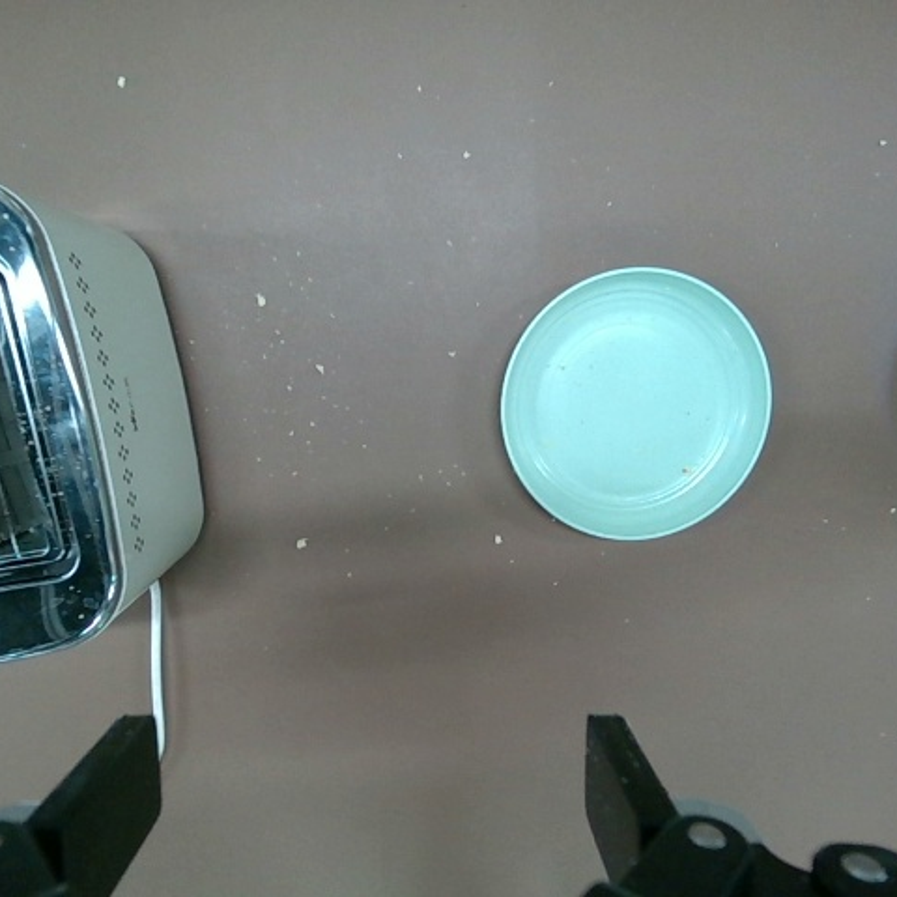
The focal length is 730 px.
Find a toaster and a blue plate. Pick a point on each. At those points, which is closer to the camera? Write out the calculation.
Toaster: at (23, 309), depth ~ 35.2 cm
Blue plate: at (636, 391), depth ~ 54.2 cm
Comparison: 35.2 < 54.2
Closer: toaster
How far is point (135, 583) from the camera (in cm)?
40.9
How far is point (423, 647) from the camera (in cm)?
57.5
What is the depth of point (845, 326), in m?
0.54
